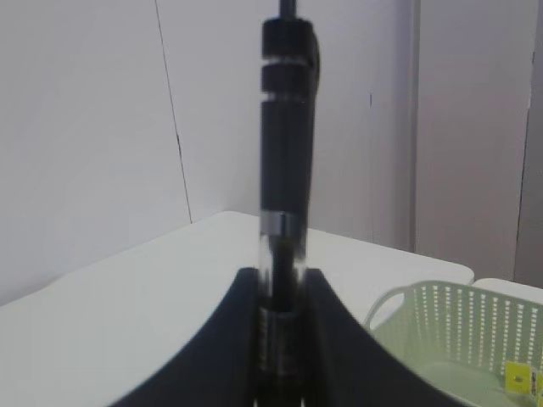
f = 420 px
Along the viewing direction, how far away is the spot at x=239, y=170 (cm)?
That's 103.2 centimeters.
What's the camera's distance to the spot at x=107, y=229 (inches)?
It's 32.1 inches away.
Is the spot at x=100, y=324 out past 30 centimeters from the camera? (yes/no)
Yes
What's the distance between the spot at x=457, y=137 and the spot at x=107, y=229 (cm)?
About 130.9 centimeters.
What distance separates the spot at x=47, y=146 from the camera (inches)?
28.2 inches or so.
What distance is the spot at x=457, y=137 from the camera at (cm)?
Looks like 158.6 centimeters.
